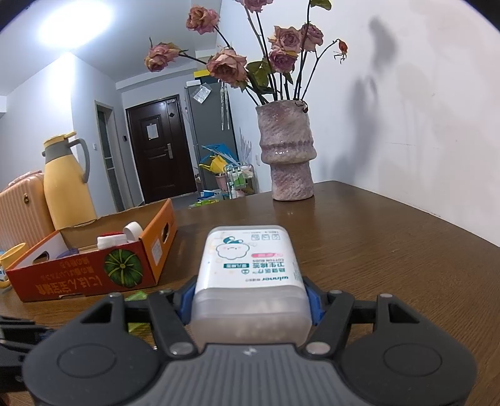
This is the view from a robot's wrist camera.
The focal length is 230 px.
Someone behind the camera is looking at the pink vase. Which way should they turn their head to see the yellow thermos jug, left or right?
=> Left
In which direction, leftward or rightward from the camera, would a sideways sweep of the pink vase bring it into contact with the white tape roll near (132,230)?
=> Leftward
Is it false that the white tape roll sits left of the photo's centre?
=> No
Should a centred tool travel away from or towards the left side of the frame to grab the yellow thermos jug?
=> Towards
